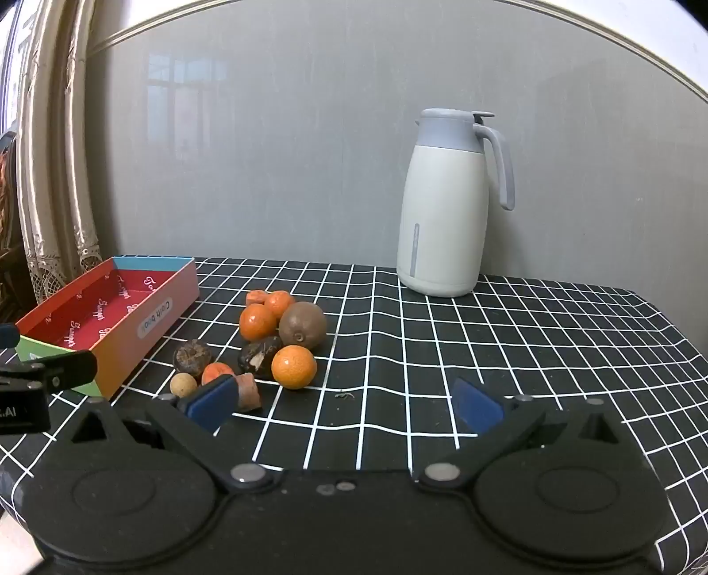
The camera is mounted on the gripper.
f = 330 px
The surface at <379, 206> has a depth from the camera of 562 mm.
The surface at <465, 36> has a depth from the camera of 403 mm.
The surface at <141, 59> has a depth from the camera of 470 mm.
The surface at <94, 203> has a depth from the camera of 629 mm.
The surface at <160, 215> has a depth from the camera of 626 mm.
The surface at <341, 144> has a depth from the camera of 525 mm.
